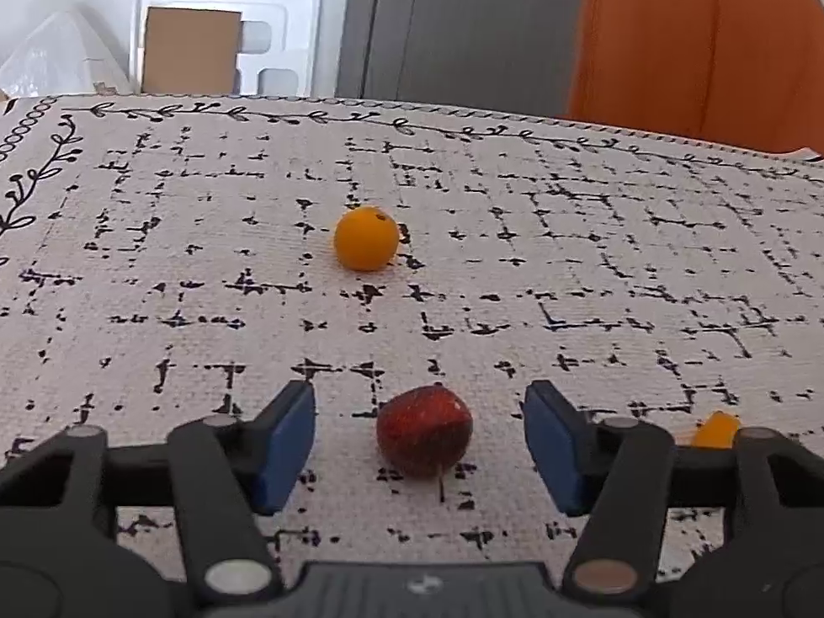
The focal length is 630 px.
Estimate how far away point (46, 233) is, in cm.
22.6
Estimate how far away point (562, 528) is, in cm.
15.9
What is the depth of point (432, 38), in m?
1.550
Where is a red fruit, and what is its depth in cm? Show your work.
Location: (427, 422)
Endpoints: (390, 463), (457, 396)
Apparent size = √((457 − 390)² + (463 − 396)²) = 95 px
True size ≈ 2.5 cm
Distance = focal length × true size ÷ apparent size = 630 × 2.5 ÷ 95 = 16.6 cm
